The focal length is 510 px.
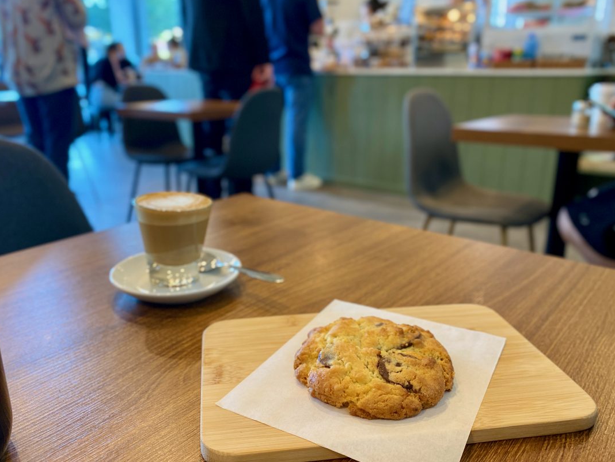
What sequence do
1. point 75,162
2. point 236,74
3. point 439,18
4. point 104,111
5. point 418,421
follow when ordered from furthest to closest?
1. point 104,111
2. point 75,162
3. point 439,18
4. point 236,74
5. point 418,421

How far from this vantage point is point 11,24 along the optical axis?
258cm

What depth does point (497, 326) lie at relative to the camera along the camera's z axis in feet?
1.76

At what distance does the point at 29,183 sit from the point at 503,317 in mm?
871

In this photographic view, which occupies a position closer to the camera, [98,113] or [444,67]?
[444,67]

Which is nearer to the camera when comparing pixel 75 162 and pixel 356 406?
pixel 356 406

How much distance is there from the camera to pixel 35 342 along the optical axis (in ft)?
1.72

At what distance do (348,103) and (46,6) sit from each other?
2.40 metres

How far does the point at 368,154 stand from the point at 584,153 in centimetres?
157

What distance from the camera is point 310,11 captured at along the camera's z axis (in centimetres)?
393

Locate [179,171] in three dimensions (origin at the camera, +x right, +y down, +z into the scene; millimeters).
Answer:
(-732, -343, 2923)

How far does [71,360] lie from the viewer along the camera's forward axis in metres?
0.49

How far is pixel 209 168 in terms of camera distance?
278 centimetres

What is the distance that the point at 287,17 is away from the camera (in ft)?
12.9

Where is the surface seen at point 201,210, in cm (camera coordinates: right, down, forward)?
(-13, -2, 61)

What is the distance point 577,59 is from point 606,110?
230cm

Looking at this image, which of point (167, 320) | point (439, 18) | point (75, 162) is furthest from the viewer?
point (75, 162)

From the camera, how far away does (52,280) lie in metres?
0.68

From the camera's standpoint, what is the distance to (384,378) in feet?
1.35

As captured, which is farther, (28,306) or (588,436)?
(28,306)

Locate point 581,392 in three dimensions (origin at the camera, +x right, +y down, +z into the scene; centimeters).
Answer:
(22, 13, 42)

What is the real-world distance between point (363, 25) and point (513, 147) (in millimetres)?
2459

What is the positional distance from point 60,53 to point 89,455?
2.79m
